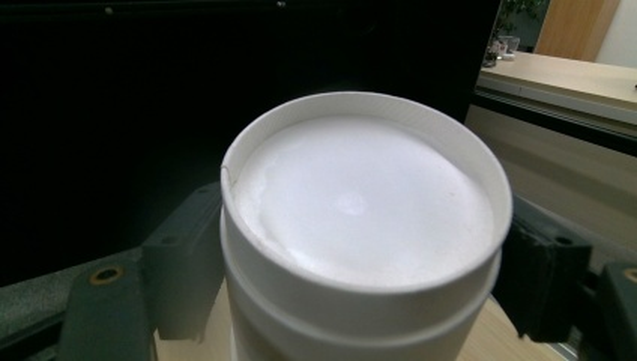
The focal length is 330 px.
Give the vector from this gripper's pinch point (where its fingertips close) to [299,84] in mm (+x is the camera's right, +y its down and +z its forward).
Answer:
(-79, -368, 1132)

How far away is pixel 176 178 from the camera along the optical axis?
120.8 centimetres

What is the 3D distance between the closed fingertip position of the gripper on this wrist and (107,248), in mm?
1392

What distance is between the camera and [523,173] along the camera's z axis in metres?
1.402

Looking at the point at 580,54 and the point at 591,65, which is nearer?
the point at 591,65

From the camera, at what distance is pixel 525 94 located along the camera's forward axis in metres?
1.258

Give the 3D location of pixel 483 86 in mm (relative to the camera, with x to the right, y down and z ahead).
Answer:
(696, -394, 1370)

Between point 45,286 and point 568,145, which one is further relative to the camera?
point 45,286

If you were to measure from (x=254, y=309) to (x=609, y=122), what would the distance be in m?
1.447

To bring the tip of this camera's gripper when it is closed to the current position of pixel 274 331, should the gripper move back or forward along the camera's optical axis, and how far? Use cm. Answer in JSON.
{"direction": "back", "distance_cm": 4.9}

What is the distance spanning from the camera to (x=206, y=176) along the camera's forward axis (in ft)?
4.128

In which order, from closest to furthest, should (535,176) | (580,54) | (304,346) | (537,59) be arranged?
(304,346) → (535,176) → (537,59) → (580,54)

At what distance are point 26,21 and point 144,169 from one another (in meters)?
0.500

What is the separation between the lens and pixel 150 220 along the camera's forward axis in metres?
1.243

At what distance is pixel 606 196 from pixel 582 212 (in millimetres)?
103

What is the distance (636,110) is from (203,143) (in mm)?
1426

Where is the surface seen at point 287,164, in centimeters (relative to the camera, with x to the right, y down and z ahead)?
(-0.8, -0.4, 8.5)

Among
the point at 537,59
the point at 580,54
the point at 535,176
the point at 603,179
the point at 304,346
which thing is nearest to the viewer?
the point at 304,346

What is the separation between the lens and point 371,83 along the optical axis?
1.372m

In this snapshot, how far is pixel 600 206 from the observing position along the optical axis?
119.7 centimetres

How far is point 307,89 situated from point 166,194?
26.26 inches

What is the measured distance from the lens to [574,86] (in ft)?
3.930

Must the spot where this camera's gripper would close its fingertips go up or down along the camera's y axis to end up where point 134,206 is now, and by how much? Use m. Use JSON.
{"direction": "down", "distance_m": 0.092}

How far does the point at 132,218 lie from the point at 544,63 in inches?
75.75

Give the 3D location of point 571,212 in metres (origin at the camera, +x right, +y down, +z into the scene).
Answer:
(1.002, 0.130, 1.280)

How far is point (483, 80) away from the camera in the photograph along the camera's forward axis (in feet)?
4.476

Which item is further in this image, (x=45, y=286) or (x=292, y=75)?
(x=45, y=286)
